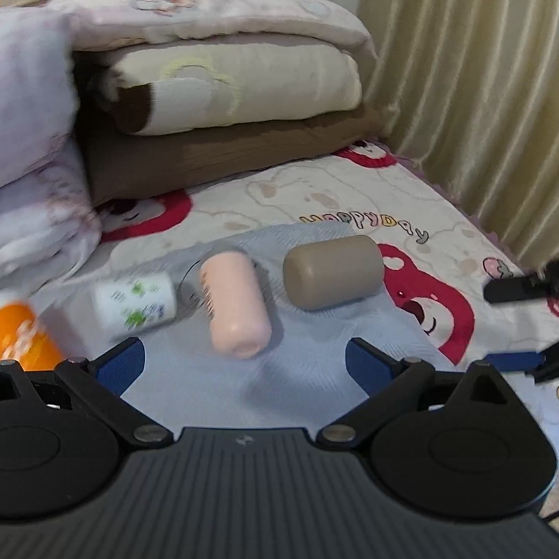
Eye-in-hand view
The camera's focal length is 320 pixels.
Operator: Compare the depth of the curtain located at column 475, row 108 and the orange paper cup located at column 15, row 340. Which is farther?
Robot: The curtain
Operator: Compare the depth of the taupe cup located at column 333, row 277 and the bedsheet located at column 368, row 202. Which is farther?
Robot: The bedsheet
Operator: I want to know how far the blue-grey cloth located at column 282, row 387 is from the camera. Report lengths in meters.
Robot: Around 0.303 meters
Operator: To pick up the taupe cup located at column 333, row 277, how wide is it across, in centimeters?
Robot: Around 7.8 centimeters
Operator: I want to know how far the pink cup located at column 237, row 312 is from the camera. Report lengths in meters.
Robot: Around 0.302 meters
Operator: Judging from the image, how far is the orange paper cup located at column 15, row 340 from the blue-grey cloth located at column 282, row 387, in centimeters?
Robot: Around 26.1 centimeters
